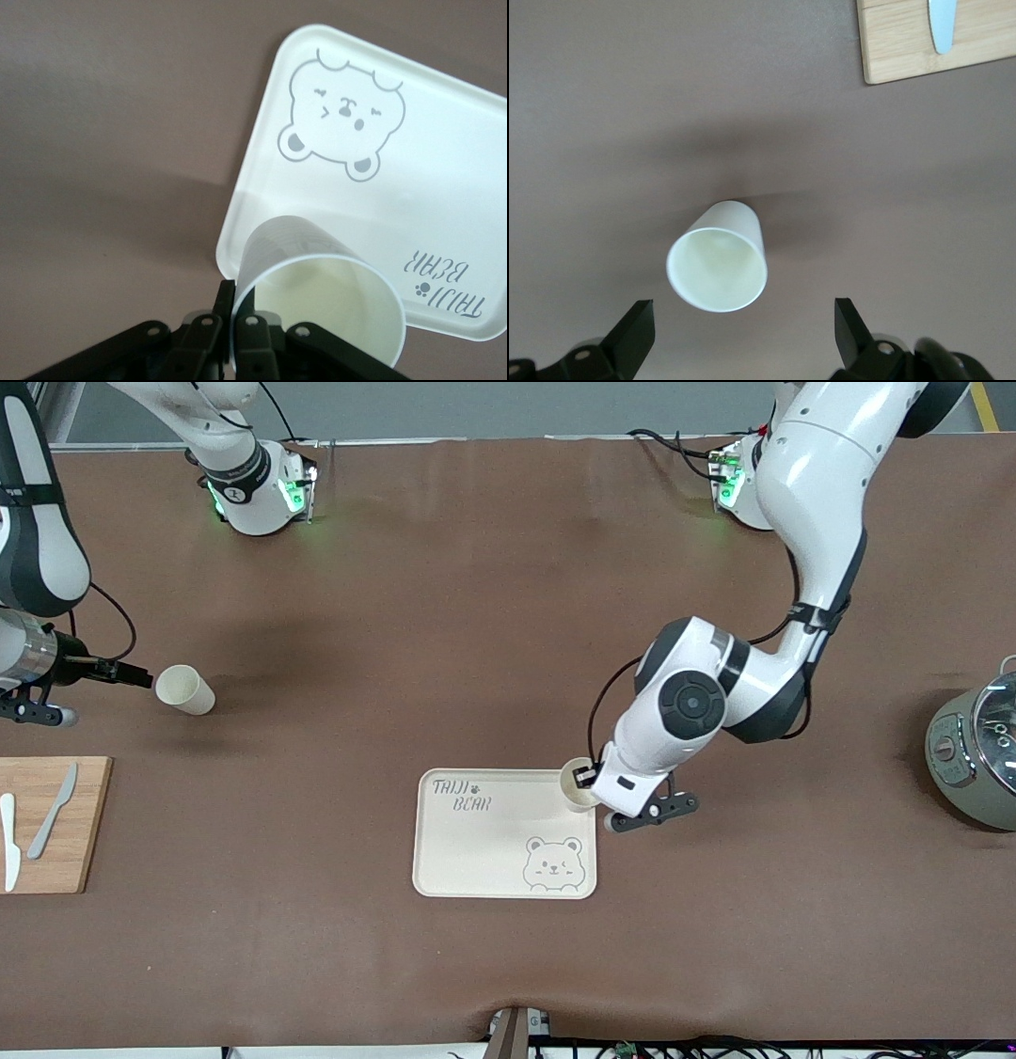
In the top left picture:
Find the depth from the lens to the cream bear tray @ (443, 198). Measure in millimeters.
282 millimeters
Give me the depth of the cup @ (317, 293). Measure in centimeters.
21.0 centimeters
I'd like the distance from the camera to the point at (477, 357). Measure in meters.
0.330 meters
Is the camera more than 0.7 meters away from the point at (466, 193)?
No
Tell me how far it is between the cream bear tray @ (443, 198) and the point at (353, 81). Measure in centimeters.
13.9 centimeters
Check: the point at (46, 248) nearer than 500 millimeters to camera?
Yes
